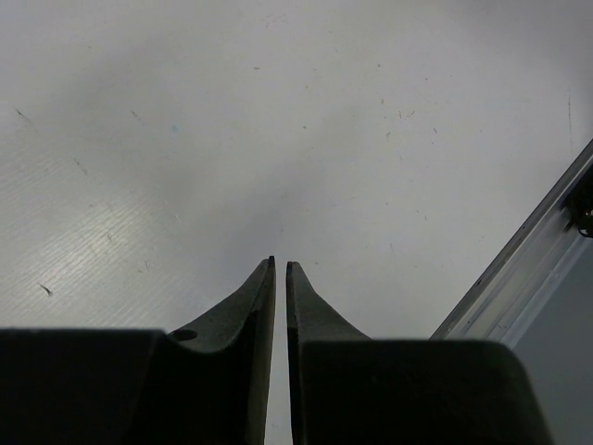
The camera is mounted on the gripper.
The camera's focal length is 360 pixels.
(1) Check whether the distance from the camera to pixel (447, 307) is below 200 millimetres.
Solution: nope
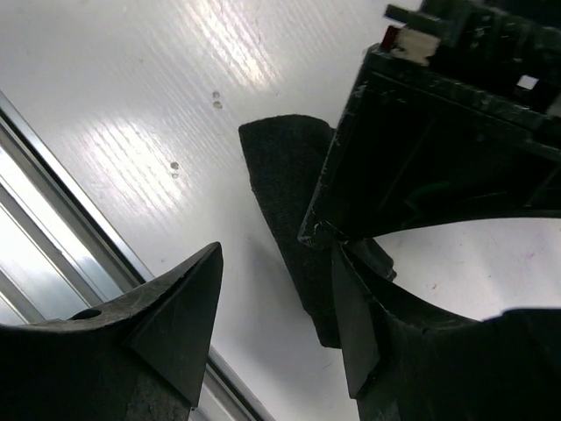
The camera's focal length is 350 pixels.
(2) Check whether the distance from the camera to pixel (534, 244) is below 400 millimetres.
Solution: yep
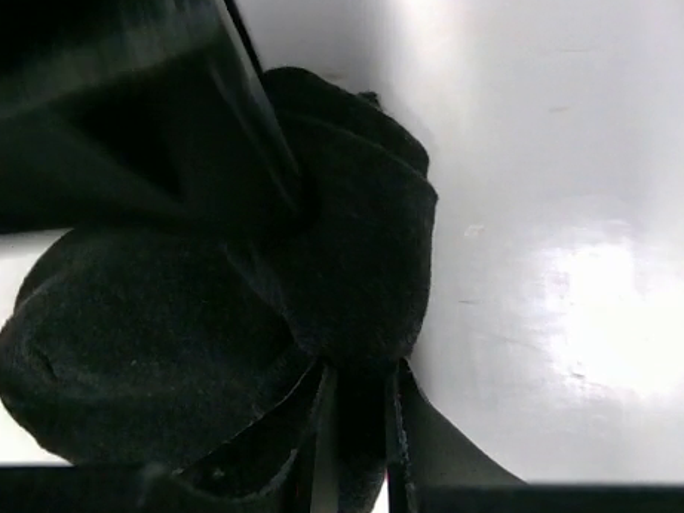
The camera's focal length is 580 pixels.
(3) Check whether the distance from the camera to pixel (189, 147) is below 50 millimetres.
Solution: nope
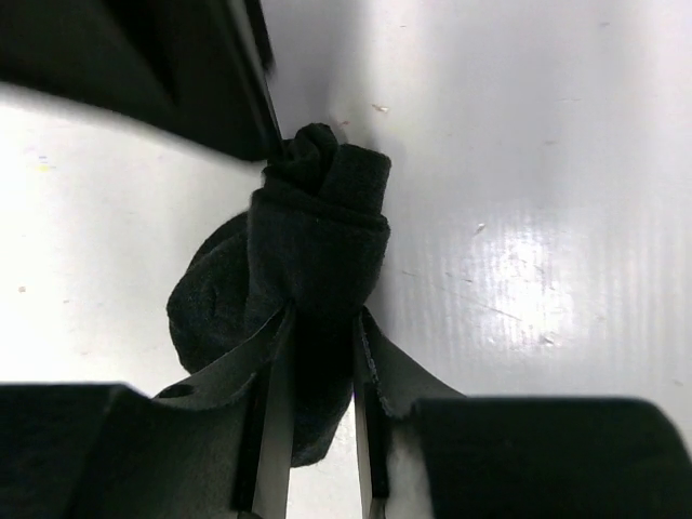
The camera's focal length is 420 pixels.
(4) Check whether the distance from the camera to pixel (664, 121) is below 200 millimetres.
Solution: yep
